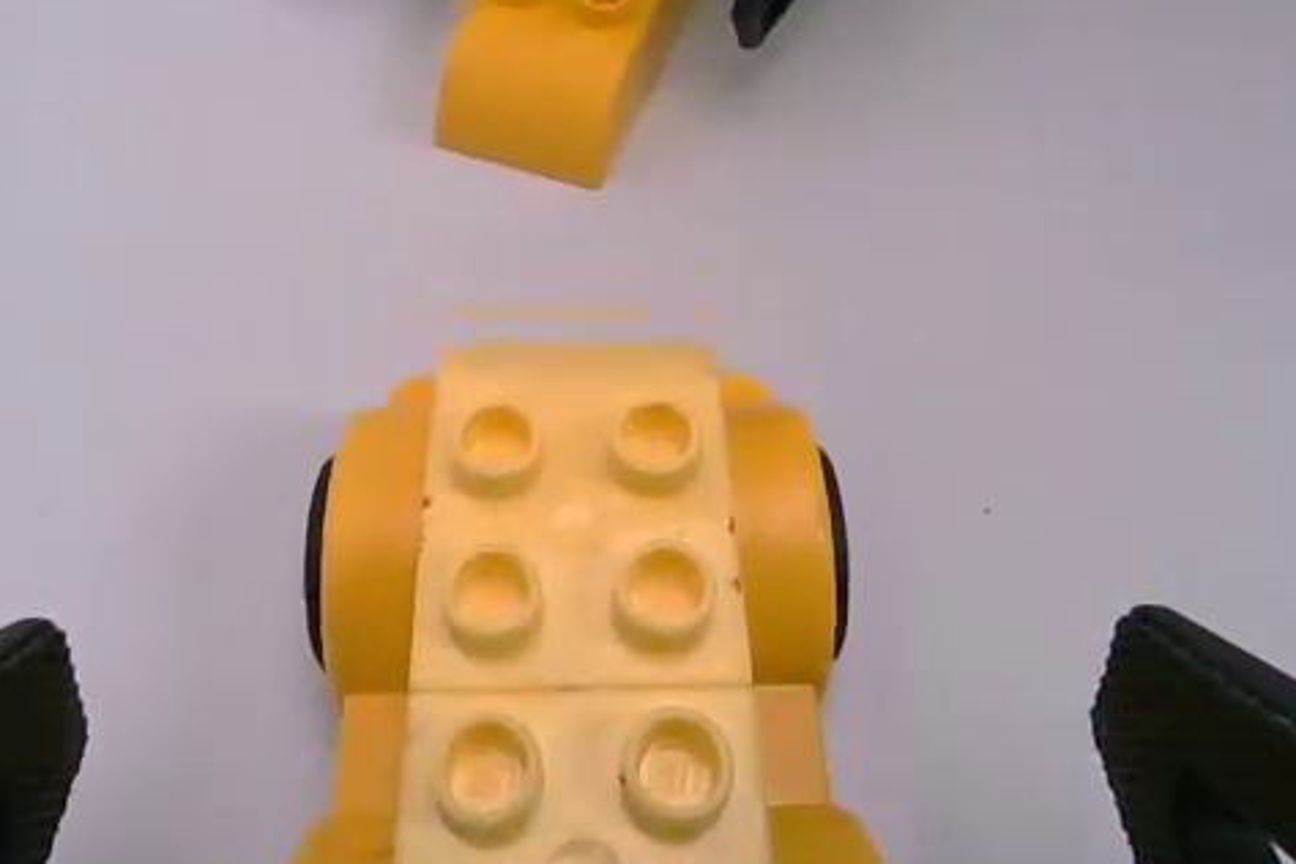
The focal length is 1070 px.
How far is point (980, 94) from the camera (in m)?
0.21
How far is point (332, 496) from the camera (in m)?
0.12
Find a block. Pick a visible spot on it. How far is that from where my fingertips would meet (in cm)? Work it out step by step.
Where the fingertips would meet: at (592, 673), depth ≈ 9.5 cm
Block: at (559, 45), depth ≈ 18.6 cm
Ahead = object depth - fingertip depth = 18.6 - 9.5 = 9.1 cm
Right of the fingertips ≈ -0.5 cm
Down from the fingertips ≈ -7.6 cm
Total distance = sqrt(ahead^2 + right^2 + down^2) = sqrt(9.1^2 + (-0.5)^2 + (-7.6)^2) = 11.9 cm
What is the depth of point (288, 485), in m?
0.15
